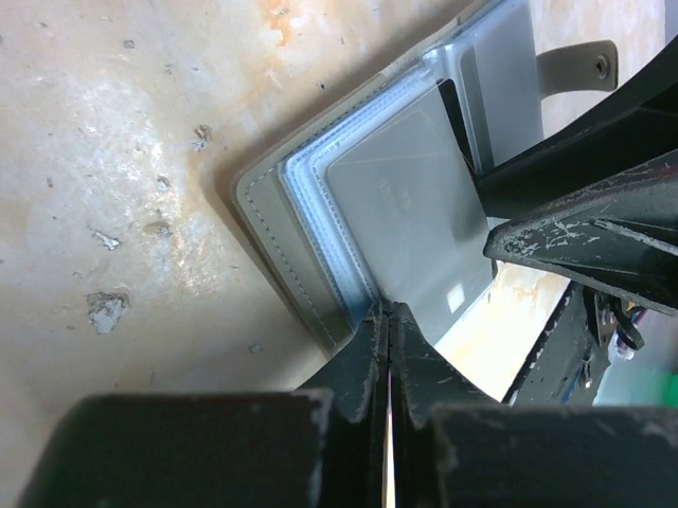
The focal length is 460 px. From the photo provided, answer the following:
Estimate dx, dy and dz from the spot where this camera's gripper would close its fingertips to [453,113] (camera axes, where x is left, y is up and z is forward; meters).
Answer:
(-0.023, 0.068, 0.007)

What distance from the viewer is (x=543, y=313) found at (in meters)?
0.28

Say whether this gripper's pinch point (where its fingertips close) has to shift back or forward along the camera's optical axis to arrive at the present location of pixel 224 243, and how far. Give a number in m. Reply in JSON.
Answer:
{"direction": "back", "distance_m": 0.031}

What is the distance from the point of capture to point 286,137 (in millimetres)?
126

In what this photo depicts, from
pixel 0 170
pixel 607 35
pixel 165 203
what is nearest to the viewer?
pixel 0 170

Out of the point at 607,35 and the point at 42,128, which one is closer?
the point at 42,128

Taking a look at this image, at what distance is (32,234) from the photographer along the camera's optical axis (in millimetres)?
90

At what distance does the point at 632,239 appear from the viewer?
146 mm

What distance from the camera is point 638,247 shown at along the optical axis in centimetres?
14.8

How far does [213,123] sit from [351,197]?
0.04 m

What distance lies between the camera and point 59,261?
93mm

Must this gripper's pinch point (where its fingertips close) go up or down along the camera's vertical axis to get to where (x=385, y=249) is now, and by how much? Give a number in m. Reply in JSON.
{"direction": "up", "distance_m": 0.021}

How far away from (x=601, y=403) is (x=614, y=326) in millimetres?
70

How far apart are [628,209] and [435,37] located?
8.6cm

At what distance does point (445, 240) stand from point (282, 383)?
73 mm

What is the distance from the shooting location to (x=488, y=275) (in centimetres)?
18.2

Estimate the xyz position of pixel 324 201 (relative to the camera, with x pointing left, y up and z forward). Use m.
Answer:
(0.003, 0.014, 0.126)

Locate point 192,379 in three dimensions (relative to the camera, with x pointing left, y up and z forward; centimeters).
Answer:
(3.5, -3.0, 11.5)

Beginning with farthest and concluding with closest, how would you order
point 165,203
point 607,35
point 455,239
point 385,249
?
1. point 607,35
2. point 455,239
3. point 385,249
4. point 165,203

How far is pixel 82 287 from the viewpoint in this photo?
0.317ft

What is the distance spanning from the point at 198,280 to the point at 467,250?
99 mm

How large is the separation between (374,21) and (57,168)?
10.3 centimetres

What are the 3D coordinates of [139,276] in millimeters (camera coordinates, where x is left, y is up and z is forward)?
(43, -5, 104)

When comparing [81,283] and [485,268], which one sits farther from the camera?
[485,268]

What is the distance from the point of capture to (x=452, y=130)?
16.0 centimetres

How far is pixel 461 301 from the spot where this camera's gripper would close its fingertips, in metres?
0.04

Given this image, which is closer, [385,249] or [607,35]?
[385,249]
